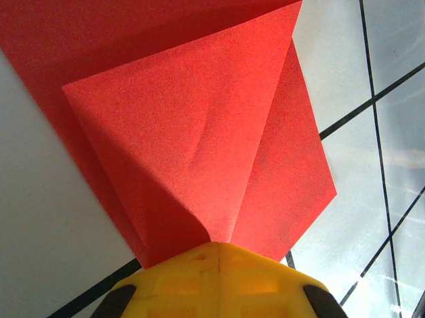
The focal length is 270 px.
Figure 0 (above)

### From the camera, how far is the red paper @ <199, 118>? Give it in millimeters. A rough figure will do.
82

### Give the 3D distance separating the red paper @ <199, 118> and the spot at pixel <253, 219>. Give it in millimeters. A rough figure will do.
47

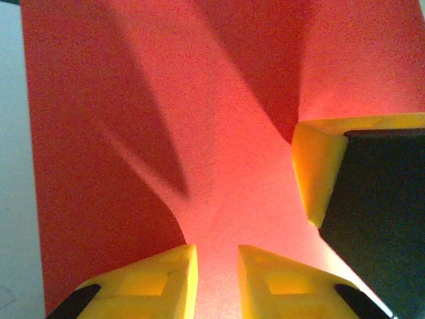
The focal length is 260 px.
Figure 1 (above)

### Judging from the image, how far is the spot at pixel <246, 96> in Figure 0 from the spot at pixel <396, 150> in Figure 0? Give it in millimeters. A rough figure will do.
150

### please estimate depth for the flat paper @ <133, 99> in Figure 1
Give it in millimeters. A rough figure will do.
75

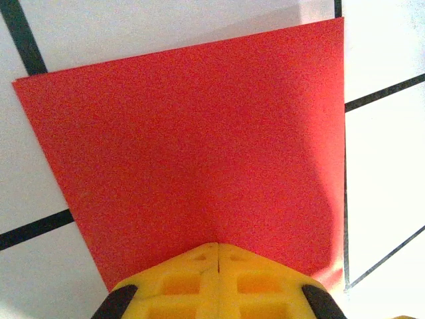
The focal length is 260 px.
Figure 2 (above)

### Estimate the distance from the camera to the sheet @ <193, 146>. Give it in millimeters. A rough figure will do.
79

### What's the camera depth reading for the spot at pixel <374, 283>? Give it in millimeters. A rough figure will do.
157

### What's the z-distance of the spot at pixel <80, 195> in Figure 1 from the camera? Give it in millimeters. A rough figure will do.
71

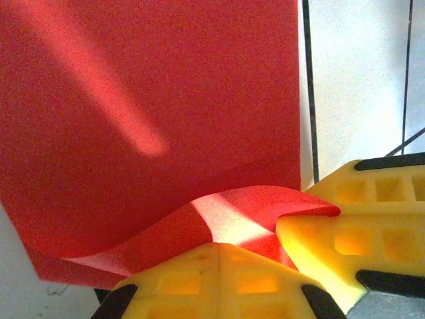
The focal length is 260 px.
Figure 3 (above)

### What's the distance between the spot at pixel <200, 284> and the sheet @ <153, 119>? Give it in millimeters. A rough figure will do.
45

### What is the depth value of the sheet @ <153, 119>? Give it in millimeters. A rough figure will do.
73

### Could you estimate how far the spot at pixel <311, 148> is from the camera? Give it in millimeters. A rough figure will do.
119

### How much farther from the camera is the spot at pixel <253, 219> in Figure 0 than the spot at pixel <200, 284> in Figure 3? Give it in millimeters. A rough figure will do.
39

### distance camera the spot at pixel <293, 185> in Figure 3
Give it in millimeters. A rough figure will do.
115

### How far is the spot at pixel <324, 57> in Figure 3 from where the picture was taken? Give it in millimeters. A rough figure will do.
114

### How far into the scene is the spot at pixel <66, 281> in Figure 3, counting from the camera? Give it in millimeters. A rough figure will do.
67

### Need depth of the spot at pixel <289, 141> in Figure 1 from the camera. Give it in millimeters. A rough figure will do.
106

